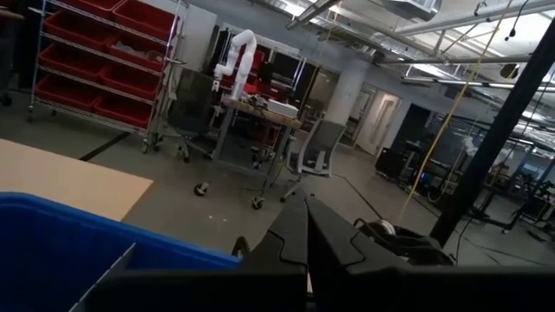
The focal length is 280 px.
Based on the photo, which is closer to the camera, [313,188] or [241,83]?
[241,83]

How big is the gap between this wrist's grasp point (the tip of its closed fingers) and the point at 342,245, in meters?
0.043

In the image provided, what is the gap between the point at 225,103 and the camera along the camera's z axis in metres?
2.563

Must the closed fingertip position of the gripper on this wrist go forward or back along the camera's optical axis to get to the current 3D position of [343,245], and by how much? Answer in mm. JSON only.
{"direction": "back", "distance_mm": 43}

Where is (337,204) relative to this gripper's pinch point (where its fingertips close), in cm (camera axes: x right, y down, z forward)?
(79.7, 61.0, 376.8)

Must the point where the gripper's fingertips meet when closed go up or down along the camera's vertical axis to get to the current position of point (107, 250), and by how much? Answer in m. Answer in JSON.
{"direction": "down", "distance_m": 0.138}

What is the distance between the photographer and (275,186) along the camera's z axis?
3752 millimetres

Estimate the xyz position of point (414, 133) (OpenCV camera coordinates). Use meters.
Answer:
(2.846, -0.520, 5.901)

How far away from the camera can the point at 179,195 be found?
8.758 ft

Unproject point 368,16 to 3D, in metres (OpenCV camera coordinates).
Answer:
(1.427, -2.254, 4.434)

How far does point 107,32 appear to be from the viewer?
3194mm

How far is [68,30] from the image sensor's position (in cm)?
310.3

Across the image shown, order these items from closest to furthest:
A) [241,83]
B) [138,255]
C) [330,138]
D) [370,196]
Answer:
[138,255], [241,83], [330,138], [370,196]

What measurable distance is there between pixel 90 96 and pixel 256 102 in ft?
6.688

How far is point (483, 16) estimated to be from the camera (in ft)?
10.202

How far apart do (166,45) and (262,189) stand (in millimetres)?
2020

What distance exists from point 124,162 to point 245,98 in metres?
1.455

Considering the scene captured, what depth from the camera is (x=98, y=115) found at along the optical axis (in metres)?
3.151

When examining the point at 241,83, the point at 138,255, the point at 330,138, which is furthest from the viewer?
the point at 330,138

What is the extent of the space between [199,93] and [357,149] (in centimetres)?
397.3

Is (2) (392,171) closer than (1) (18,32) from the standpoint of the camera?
No

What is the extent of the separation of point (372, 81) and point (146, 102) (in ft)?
14.397

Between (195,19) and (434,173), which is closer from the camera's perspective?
(195,19)

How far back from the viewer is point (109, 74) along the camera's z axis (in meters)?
3.229

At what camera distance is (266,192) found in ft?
11.342

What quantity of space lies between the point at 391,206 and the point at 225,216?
304.1 cm

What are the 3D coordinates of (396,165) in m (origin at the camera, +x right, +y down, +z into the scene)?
(2.425, 0.154, 5.782)
